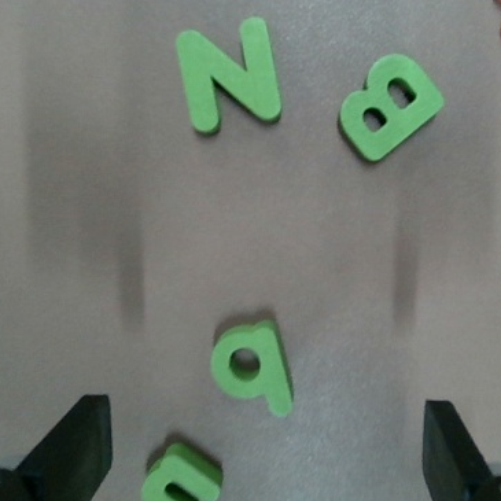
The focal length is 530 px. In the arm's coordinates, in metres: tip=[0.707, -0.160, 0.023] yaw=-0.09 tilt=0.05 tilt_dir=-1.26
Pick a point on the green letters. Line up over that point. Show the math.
Green letters: pixel (253, 363)
Going straight down, the gripper lands at: (271, 398)
Gap right in the picture: about -0.006 m
Gap up in the picture: about 0.011 m
Picture right, in the arm's axes = (cos(yaw), sin(yaw)) = (cos(-0.09), sin(-0.09)) = (0.996, -0.090)
Picture up, in the arm's axes = (-sin(yaw), cos(yaw)) = (0.090, 0.996)
Move = gap right * picture right + gap up * picture up = -0.006 * (0.996, -0.090) + 0.011 * (0.090, 0.996) = (-0.005, 0.011) m
New position = tip + move = (0.707, -0.160) + (-0.005, 0.011) = (0.702, -0.149) m
Length of the move = sqrt((-0.005)^2 + 0.011^2) = 0.012 m
Already lined up (within 0.02 m)? 0.012 < 0.02, so yes
